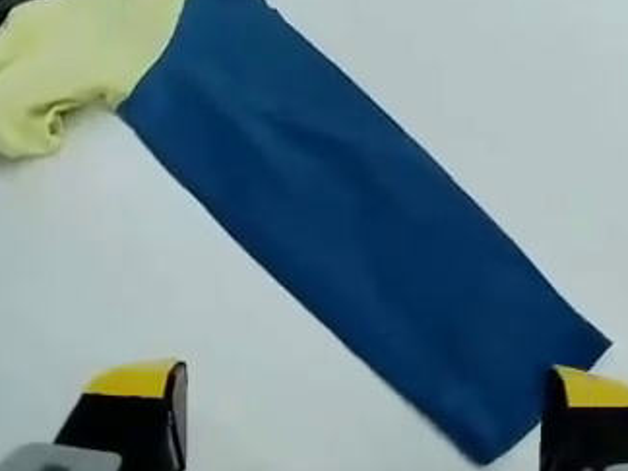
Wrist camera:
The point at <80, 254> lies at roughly 20.5 centimeters from the camera.
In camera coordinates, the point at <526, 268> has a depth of 18.2 centimeters.
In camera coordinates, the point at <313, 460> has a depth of 15.4 centimeters.
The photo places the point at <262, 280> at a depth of 19.3 centimeters.
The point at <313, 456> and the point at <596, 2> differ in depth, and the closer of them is the point at <313, 456>.
